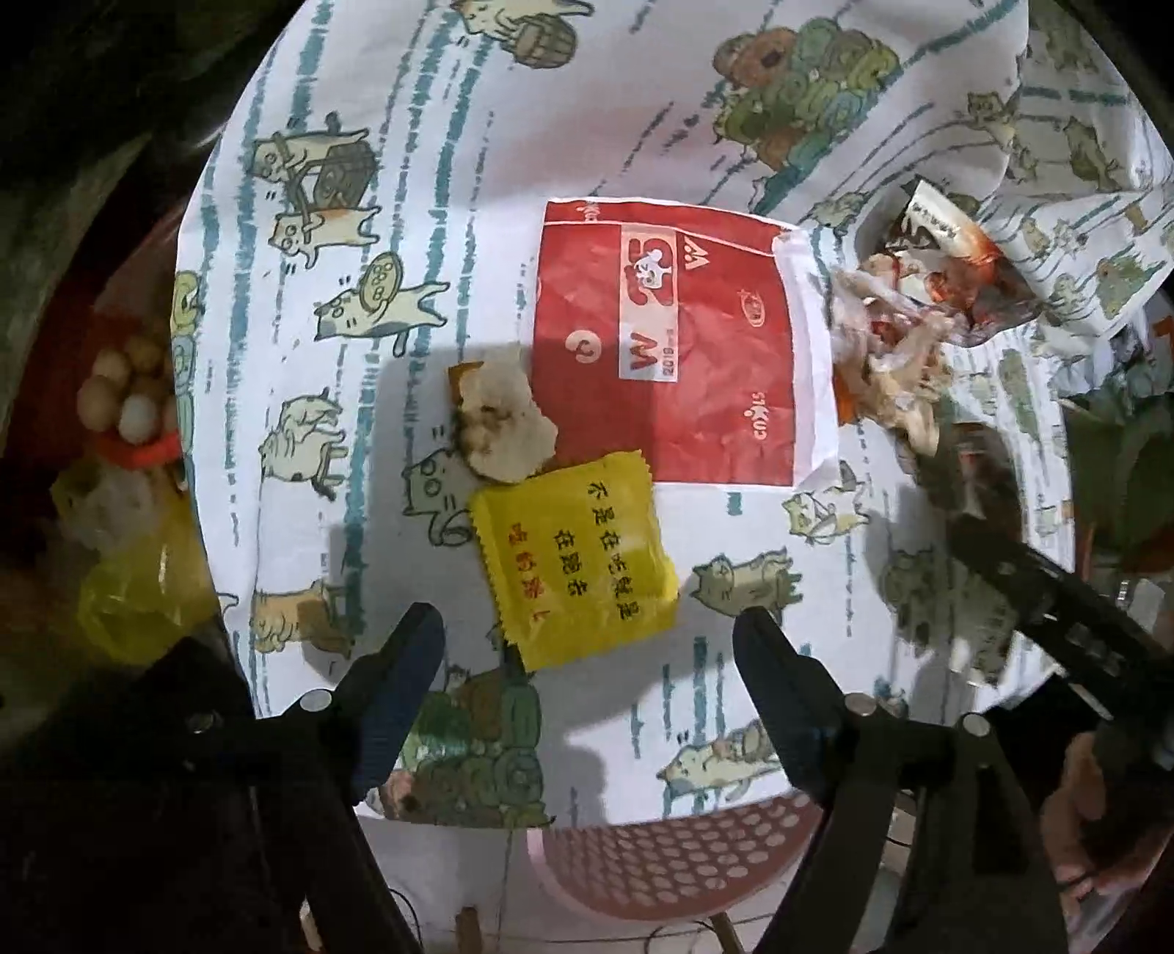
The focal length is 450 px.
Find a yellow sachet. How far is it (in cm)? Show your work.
Pixel: (576, 562)
Edges: (553, 471), (602, 653)
Size in pixels = √((602 - 553)² + (653 - 471)²) = 188 px
Physical size ≈ 6.0 cm
Depth = focal length · physical size / size in pixels = 450 · 6.0 / 188 = 14.4 cm
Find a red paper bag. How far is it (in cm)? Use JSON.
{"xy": [664, 357], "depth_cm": 15.1}
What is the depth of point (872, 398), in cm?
14.4
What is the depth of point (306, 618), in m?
0.125
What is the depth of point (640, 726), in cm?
13.8
